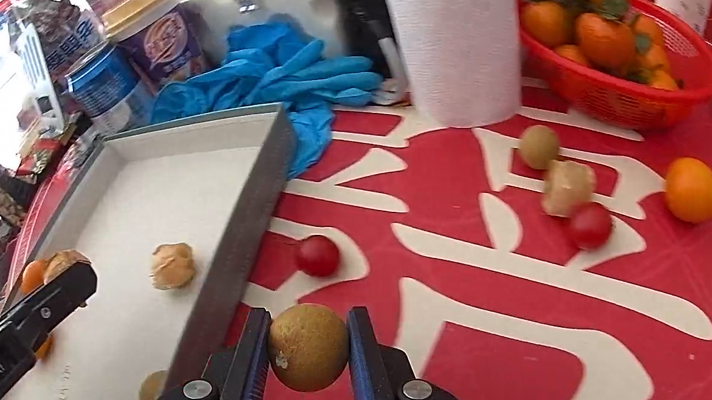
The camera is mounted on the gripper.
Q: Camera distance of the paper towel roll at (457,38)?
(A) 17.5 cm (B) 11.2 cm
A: (A) 17.5 cm
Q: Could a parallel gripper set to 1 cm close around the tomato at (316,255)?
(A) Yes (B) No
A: (B) No
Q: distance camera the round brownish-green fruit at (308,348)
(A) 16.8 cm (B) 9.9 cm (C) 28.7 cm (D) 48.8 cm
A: (B) 9.9 cm
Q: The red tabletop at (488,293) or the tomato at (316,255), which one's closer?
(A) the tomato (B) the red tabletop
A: (B) the red tabletop
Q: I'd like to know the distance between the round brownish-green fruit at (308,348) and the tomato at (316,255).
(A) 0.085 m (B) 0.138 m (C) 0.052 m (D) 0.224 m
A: (A) 0.085 m
